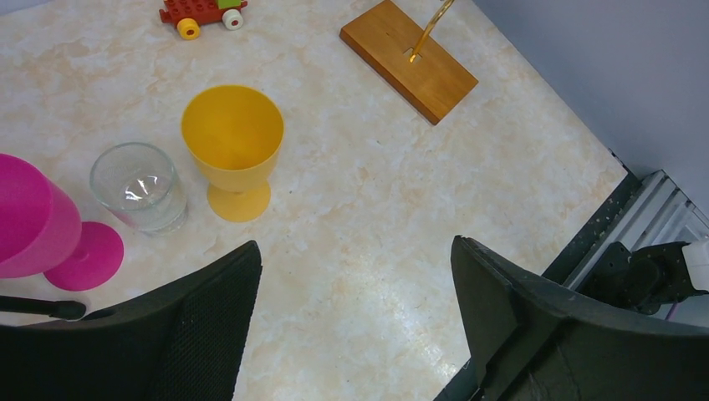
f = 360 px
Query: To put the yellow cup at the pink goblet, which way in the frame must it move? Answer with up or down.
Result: down
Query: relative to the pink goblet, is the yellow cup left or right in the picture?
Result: right
